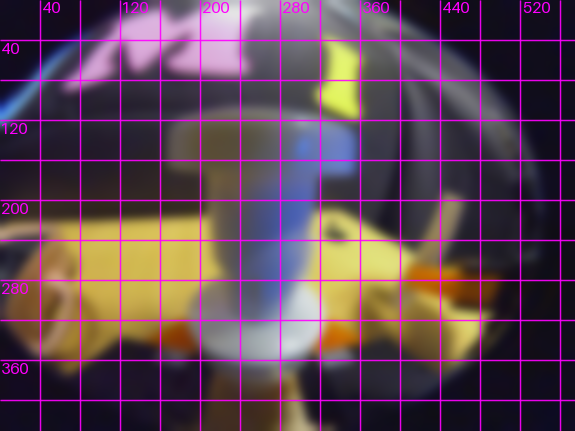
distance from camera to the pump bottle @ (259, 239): 0.05 m
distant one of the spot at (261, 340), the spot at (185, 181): the spot at (185, 181)
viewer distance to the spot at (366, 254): 0.38 m
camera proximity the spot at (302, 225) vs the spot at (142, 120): the spot at (302, 225)
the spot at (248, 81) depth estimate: 0.27 m
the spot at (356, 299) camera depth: 0.25 m
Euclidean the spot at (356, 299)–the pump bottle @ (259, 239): 0.27 m
